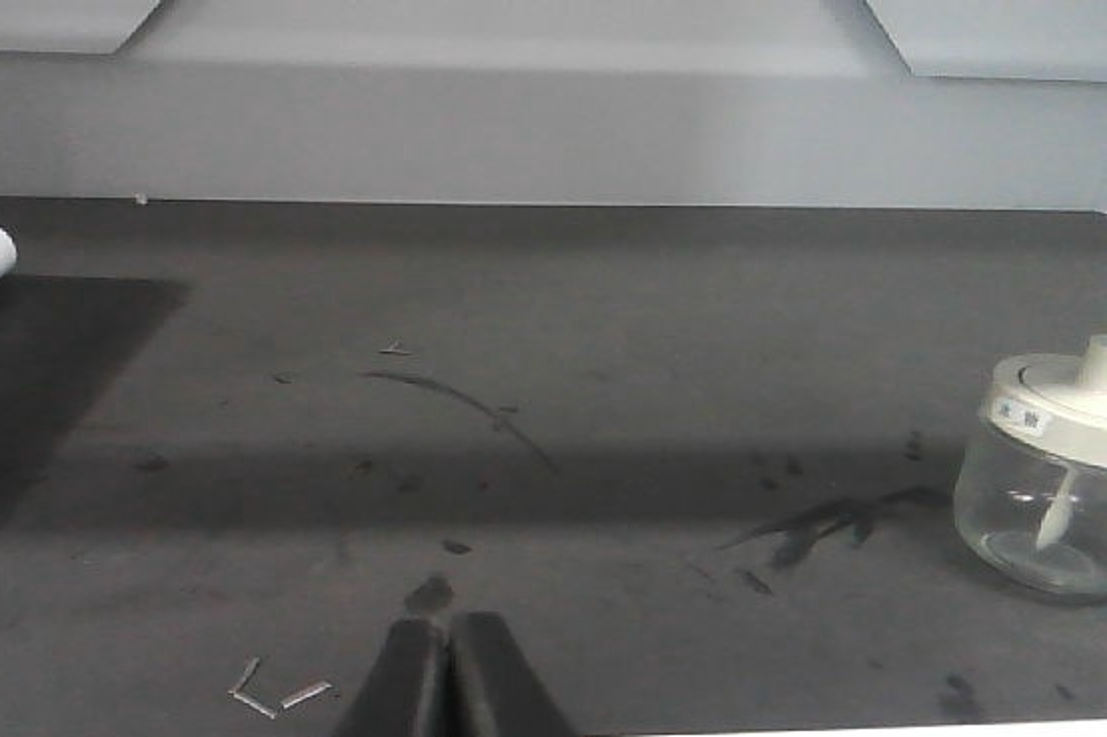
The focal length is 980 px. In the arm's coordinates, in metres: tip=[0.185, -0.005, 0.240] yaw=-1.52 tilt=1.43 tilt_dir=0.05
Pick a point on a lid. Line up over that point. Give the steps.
Lid: at (1048, 400)
Where the gripper would land: below the image
Offset right in the image: about 0.244 m
Offset up in the image: about 0.256 m
Image right, in the arm's axes = (cos(yaw), sin(yaw)) = (cos(-1.52), sin(-1.52)) = (0.051, -0.999)
Image up, in the arm's axes = (-sin(yaw), cos(yaw)) = (0.999, 0.051)
Move = offset right * image right + offset up * image up = 0.244 * (0.051, -0.999) + 0.256 * (0.999, 0.051) = (0.268, -0.231) m
New position = tip + move = (0.185, -0.005) + (0.268, -0.231) = (0.453, -0.236) m
Distance to move = sqrt(0.268^2 + (-0.231)^2) = 0.354 m
Lined up before the move (within 0.02 m)? 0.354 >= 0.02, so no
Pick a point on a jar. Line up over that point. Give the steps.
Jar: at (1030, 500)
Where the gripper would land: below the image
Offset right in the image: about 0.246 m
Offset up in the image: about 0.246 m
Image right, in the arm's axes = (cos(yaw), sin(yaw)) = (cos(-1.52), sin(-1.52)) = (0.051, -0.999)
Image up, in the arm's axes = (-sin(yaw), cos(yaw)) = (0.999, 0.051)
Move = offset right * image right + offset up * image up = 0.246 * (0.051, -0.999) + 0.246 * (0.999, 0.051) = (0.258, -0.233) m
New position = tip + move = (0.185, -0.005) + (0.258, -0.233) = (0.443, -0.238) m
Distance to move = sqrt(0.258^2 + (-0.233)^2) = 0.348 m
Lined up before the move (within 0.02 m)? 0.348 >= 0.02, so no
